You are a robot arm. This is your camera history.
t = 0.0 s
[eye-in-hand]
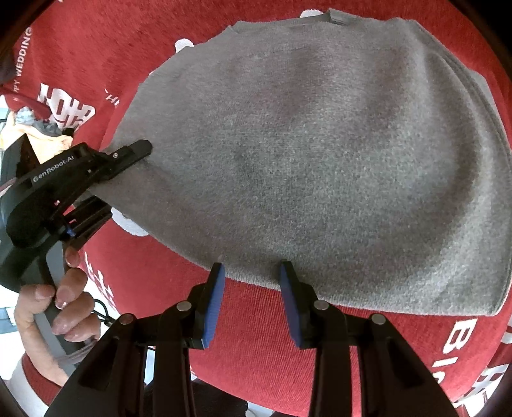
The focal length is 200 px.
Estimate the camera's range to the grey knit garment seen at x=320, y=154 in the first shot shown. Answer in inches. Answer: 4.8
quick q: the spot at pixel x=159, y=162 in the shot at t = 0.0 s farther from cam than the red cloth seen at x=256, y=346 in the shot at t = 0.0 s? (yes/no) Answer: Yes.
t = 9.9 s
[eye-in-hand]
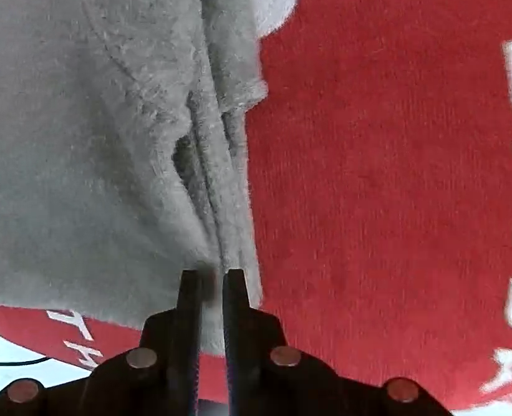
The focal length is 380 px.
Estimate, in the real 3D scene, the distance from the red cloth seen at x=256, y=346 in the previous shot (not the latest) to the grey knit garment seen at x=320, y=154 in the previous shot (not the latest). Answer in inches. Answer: 6.3
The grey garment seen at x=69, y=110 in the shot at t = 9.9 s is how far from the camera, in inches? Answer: 5.8
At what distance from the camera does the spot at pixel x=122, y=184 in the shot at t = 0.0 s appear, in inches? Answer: 5.8
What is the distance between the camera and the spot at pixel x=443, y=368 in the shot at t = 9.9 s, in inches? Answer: 6.7
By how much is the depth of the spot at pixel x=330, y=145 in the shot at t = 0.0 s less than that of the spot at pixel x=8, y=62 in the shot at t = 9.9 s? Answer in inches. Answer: 1.4
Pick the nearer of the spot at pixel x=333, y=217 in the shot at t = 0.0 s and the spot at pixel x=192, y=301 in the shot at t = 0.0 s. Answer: spot at pixel x=192, y=301 in the shot at t = 0.0 s
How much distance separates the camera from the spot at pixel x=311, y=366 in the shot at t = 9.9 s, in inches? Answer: 3.1
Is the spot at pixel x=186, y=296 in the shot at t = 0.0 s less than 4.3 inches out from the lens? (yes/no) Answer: No.
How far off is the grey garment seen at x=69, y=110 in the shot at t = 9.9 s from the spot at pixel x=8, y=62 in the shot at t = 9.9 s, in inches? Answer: 2.2
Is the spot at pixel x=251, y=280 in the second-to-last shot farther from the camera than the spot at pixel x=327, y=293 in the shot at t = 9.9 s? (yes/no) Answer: No.
